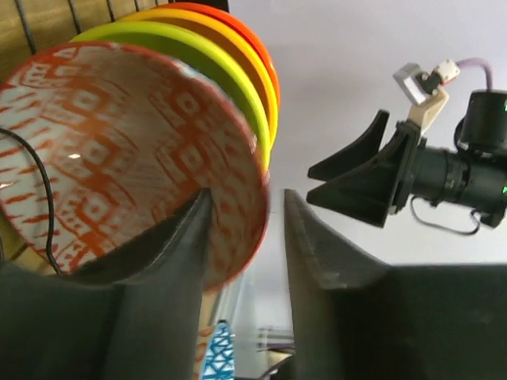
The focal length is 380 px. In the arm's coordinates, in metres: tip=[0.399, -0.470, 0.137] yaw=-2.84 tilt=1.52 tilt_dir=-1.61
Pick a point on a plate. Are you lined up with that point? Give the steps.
Plate: pixel (200, 23)
Where the gripper would land if it went straight down: (35, 205)
Error right in the image ≈ 0.004 m
Error up in the image ≈ 0.089 m
Image right, in the arm's axes = (cos(yaw), sin(yaw)) = (cos(-2.84), sin(-2.84)) = (-0.955, -0.297)
Image up, in the arm's axes = (-sin(yaw), cos(yaw)) = (0.297, -0.955)
Move = error right * image right + error up * image up = 0.004 * (-0.955, -0.297) + 0.089 * (0.297, -0.955) = (0.023, -0.086) m
New position = tip + move = (0.399, -0.470) + (0.023, -0.086) = (0.422, -0.556) m
Length of the move = sqrt(0.023^2 + (-0.086)^2) = 0.089 m
Lined up (within 0.02 m)? 0.089 >= 0.02, so no
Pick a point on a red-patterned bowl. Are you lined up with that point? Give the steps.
Red-patterned bowl: pixel (131, 131)
Where the gripper would land if it went straight down: (35, 205)
Error right in the image ≈ -0.009 m (as if seen from straight overhead; perspective puts the point's pixel right of the landing spot)
Error up in the image ≈ 0.028 m
Image right, in the arm's axes = (cos(yaw), sin(yaw)) = (cos(-2.84), sin(-2.84)) = (-0.955, -0.297)
Image up, in the arm's axes = (-sin(yaw), cos(yaw)) = (0.297, -0.955)
Move = error right * image right + error up * image up = -0.009 * (-0.955, -0.297) + 0.028 * (0.297, -0.955) = (0.017, -0.024) m
New position = tip + move = (0.399, -0.470) + (0.017, -0.024) = (0.416, -0.494) m
Length of the move = sqrt(0.017^2 + (-0.024)^2) = 0.029 m
Lined up (within 0.02 m)? 0.029 >= 0.02, so no
